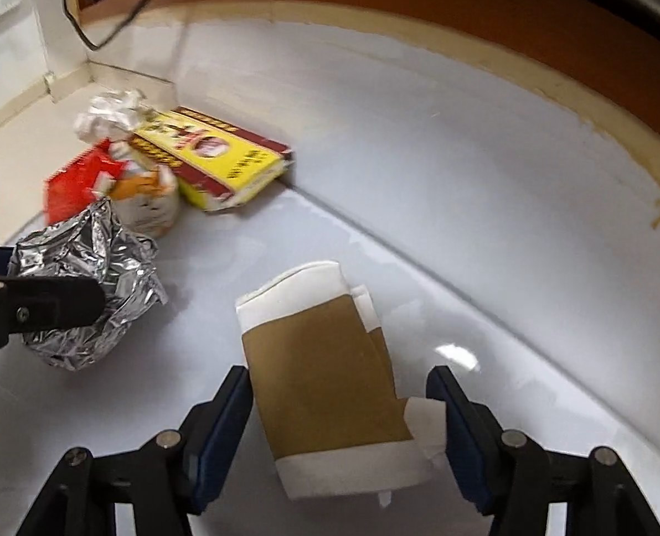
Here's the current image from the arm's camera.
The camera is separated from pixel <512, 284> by 0.139m.
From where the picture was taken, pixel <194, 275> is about 0.174m away.
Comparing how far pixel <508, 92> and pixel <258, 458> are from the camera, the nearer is pixel <508, 92>.
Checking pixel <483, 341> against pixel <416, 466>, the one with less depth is pixel <416, 466>.
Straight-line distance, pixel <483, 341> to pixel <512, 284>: 0.032m.
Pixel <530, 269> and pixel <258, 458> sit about 0.138m from each other.
